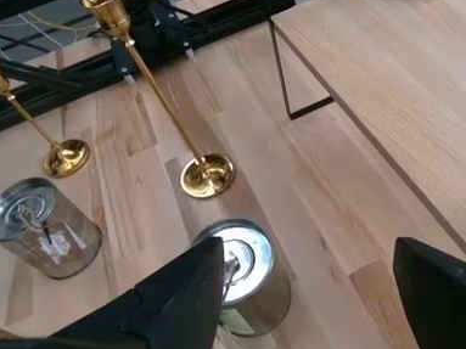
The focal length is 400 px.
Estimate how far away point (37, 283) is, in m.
0.442
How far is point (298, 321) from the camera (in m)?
0.367
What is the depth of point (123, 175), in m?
0.519
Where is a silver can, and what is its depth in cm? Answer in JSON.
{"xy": [34, 221], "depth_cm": 38.0}
